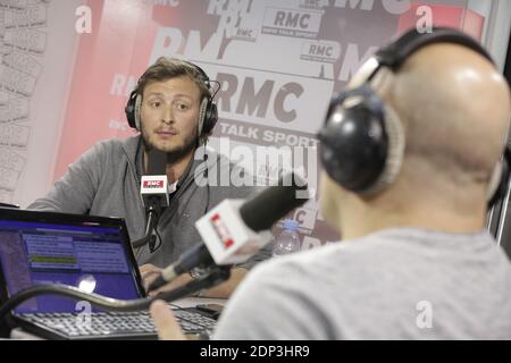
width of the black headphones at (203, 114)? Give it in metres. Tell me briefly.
It measures about 0.21 m.

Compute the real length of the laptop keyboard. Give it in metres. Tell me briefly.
0.31 m, roughly.

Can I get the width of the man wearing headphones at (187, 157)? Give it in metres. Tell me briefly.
Looks like 0.56 m.

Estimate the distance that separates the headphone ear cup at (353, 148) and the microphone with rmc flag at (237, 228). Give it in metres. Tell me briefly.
roughly 0.20 m

